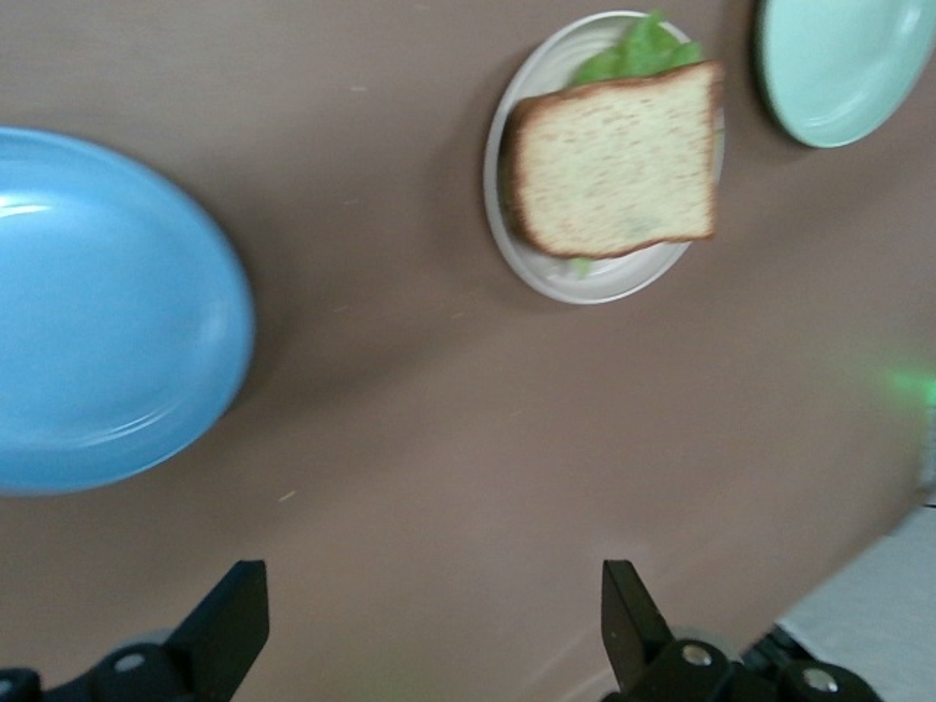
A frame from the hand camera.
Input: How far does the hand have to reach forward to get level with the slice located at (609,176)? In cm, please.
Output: about 25.2 cm
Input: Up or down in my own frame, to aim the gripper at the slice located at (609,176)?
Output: up
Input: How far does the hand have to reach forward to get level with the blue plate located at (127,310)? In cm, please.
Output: about 16.9 cm
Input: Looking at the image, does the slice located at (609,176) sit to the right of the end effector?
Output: yes
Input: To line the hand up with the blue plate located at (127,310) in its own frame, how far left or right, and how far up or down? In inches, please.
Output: 7.5 in left, 2.9 in up
